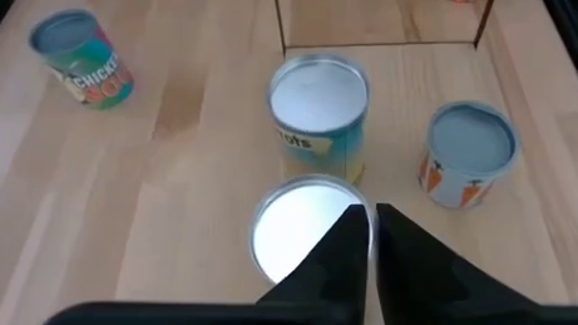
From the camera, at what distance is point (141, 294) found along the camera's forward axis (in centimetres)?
36.0

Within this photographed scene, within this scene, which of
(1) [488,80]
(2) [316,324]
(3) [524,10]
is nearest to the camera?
(2) [316,324]

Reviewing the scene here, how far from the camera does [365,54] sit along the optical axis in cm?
41.0

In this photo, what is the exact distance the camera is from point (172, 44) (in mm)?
518

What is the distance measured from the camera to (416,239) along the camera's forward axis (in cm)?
8.1

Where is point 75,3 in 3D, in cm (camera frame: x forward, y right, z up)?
(58.2, -29.3, 22.1)

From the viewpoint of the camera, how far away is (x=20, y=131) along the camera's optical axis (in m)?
0.47

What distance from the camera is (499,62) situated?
17.58 inches

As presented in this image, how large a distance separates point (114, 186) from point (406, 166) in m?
0.28

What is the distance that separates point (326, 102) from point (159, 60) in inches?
12.24

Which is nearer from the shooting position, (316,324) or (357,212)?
(316,324)

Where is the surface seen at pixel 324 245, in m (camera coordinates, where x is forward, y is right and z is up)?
(0.079, 0.007, -0.016)

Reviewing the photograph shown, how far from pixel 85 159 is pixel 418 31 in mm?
404

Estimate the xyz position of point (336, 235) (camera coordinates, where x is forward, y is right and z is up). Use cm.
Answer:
(8.4, 1.0, -1.5)

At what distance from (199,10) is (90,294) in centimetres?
36.6

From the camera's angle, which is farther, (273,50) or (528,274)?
(273,50)

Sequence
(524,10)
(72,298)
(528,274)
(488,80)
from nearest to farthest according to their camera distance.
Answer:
(528,274)
(72,298)
(488,80)
(524,10)

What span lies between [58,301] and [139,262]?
0.07 m

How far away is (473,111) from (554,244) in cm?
14.9

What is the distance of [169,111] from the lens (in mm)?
462

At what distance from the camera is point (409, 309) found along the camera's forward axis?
72 millimetres

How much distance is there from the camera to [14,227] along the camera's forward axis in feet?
1.34

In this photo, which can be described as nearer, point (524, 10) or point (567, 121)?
point (567, 121)
